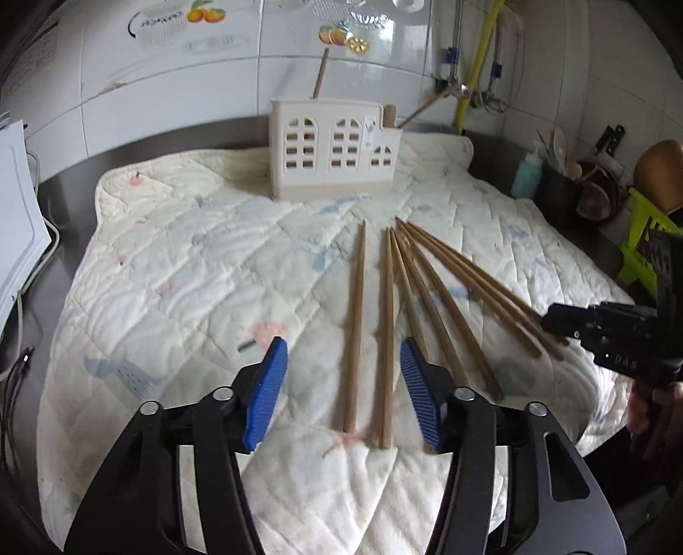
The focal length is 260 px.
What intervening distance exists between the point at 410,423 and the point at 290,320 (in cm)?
11.2

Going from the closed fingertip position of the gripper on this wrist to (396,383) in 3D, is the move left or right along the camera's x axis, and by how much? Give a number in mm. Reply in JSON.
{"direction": "right", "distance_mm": 34}

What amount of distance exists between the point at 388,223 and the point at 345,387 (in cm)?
22.3

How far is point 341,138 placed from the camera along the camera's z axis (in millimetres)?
316

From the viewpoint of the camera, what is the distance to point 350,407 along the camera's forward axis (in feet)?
0.47

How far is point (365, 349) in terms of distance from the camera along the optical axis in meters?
0.18

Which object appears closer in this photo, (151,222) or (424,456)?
(424,456)

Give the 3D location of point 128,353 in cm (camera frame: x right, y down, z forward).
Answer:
(-16.5, 5.9, 14.4)

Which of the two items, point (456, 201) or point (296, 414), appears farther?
point (456, 201)

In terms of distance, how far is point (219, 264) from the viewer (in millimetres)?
233

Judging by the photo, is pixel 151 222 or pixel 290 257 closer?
pixel 290 257

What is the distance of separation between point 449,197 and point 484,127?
0.34m

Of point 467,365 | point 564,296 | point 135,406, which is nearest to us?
point 135,406

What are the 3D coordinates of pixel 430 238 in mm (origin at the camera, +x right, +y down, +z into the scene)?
(100, -44, 291)

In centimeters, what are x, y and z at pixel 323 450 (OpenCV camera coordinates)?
(-1.1, 9.6, 12.2)

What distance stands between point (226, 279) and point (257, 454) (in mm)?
152

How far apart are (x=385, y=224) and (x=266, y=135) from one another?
0.831ft

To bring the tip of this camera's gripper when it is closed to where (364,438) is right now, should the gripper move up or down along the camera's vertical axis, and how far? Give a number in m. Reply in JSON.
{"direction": "down", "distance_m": 0.058}

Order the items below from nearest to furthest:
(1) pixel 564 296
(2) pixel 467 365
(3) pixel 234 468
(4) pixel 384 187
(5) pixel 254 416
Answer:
(3) pixel 234 468
(5) pixel 254 416
(2) pixel 467 365
(1) pixel 564 296
(4) pixel 384 187

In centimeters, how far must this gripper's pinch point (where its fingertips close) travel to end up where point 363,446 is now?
6.3

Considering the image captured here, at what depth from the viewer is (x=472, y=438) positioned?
2.10 inches

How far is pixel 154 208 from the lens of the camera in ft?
1.05

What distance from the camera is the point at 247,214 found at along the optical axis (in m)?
0.31

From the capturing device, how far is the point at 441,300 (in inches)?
8.70

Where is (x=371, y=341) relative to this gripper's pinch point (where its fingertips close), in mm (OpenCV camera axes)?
(20, 12, 54)

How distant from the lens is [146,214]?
12.11 inches

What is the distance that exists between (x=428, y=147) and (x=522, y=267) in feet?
1.12
